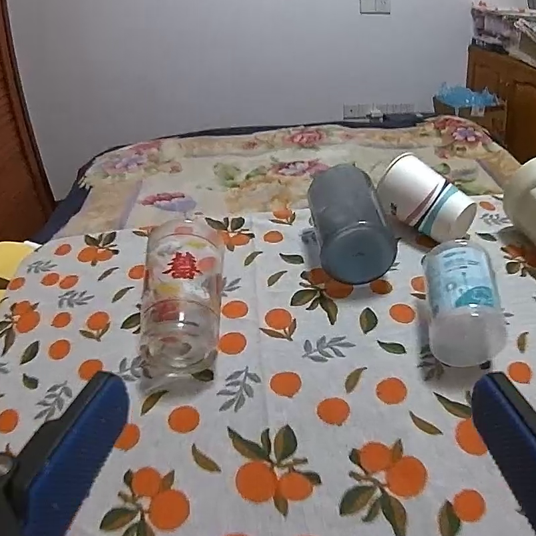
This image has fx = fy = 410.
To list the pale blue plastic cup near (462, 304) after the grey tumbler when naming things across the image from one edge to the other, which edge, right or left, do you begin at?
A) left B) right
A
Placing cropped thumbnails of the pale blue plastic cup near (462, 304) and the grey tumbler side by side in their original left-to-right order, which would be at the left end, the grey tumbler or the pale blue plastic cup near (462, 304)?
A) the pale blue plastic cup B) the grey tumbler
B
